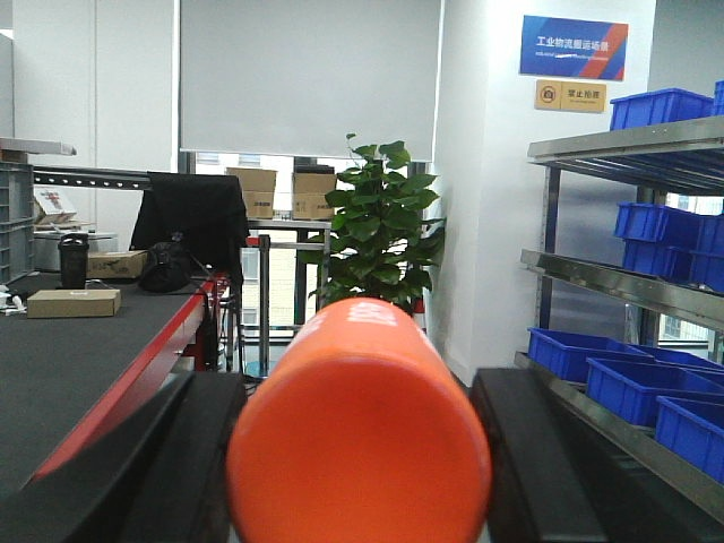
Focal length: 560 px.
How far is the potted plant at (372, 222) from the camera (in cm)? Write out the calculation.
Real span ≈ 58.5 cm
Edge pixels: (332, 217), (443, 231)
Apparent span = √((443 - 332)² + (231 - 217)²) = 112 px
Distance from the camera = focal length · real span / apparent span = 560 · 58.5 / 112 = 292.5 cm
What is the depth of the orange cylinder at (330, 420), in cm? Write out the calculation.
Real span ≈ 4.2 cm
Edge pixels: (239, 420), (477, 420)
Apparent span = 477 - 239 = 238 px
Distance from the camera = focal length · real span / apparent span = 560 · 4.2 / 238 = 9.9 cm
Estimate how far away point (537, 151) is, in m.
2.267
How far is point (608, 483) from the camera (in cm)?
8.3
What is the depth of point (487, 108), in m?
2.404
